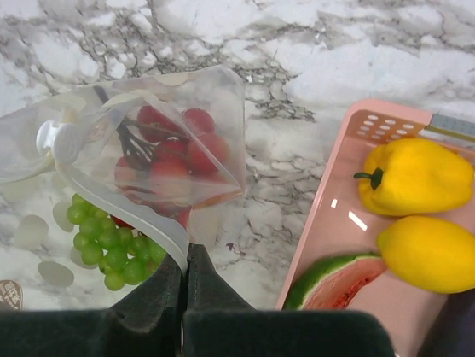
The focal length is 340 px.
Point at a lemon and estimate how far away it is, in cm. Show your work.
Pixel: (428, 251)
Endpoints: (425, 216), (425, 289)
Size in the image = 289 - 216 = 73 px
True size ≈ 6.6 cm
Depth = focal length × true size / size in the image = 340 × 6.6 / 73 = 30.7 cm
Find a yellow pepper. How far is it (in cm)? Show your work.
Pixel: (411, 175)
Endpoints: (410, 138), (418, 213)
Size in the image = √((418 - 410)² + (213 - 138)²) = 75 px
True size ≈ 6.7 cm
Depth = focal length × true size / size in the image = 340 × 6.7 / 75 = 30.4 cm
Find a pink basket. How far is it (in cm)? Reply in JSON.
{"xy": [339, 226], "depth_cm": 36.1}
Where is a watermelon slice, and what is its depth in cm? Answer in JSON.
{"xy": [332, 282], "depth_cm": 33.2}
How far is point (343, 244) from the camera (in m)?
0.359
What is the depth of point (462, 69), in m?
0.338
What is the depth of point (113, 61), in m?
0.434
